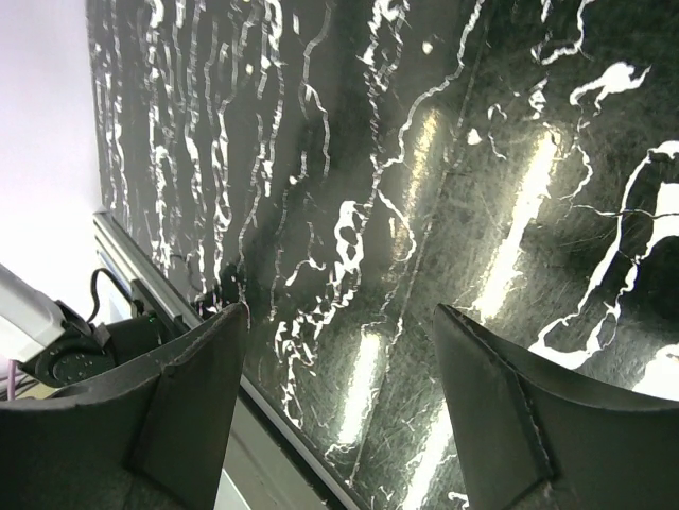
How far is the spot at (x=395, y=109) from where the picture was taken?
8.3 inches
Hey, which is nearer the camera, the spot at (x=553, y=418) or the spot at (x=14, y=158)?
the spot at (x=553, y=418)
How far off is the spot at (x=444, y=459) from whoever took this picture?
9.1 inches
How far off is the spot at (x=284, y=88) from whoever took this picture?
10.7 inches
